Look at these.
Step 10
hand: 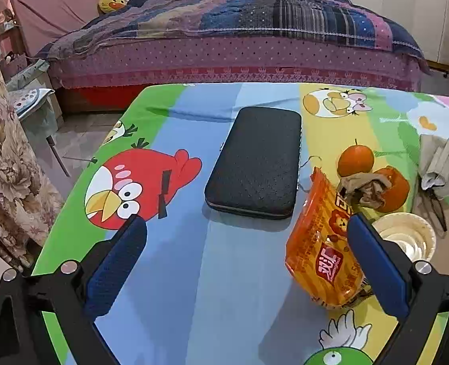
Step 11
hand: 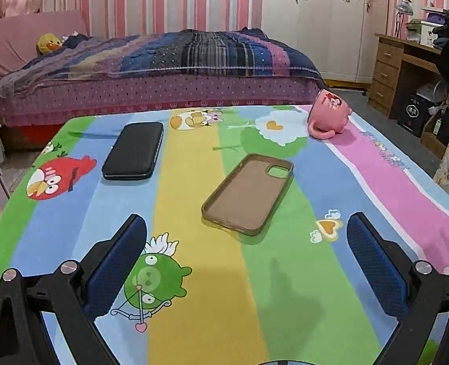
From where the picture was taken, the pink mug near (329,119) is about 41.9cm away.
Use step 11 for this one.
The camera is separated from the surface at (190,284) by 21.7cm.
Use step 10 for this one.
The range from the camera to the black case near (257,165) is 23.3cm.
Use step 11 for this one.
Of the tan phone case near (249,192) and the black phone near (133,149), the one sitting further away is the black phone.
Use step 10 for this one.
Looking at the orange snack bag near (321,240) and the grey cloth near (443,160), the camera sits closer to the orange snack bag.
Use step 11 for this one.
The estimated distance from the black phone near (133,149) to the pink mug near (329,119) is 35.2cm.
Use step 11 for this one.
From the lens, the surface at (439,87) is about 124.0cm away.
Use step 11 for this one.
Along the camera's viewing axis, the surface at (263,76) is 107.3cm out.
